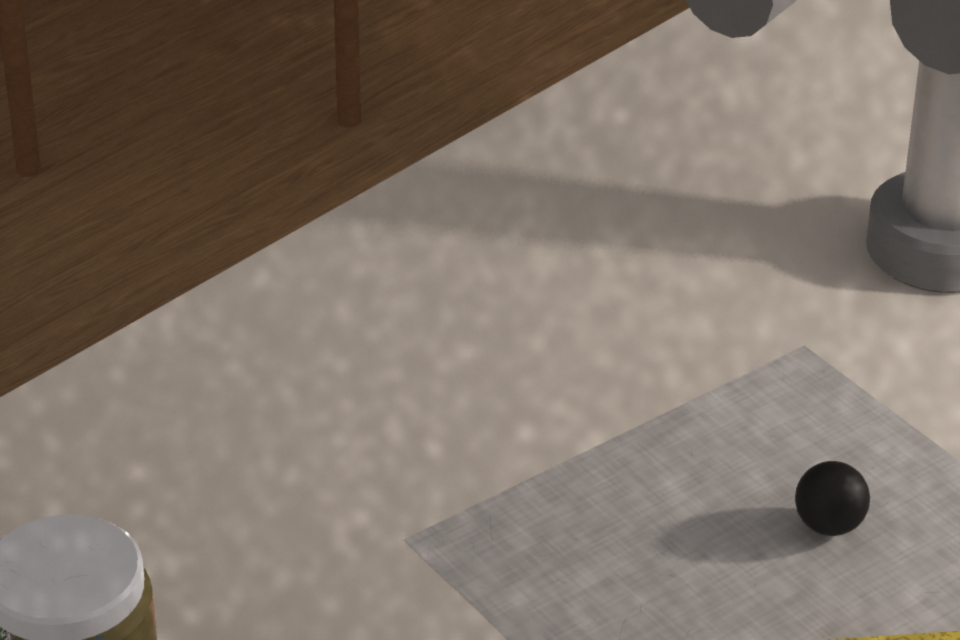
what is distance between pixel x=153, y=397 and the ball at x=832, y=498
0.39 m
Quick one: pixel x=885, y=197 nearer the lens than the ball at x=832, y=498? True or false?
False
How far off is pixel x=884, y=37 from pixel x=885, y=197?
0.25 m
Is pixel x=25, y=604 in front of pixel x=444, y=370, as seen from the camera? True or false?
True
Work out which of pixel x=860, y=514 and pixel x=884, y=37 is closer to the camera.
Pixel x=860, y=514
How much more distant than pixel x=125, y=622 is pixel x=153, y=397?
0.32 m
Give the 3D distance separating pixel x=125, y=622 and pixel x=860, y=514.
0.42 m
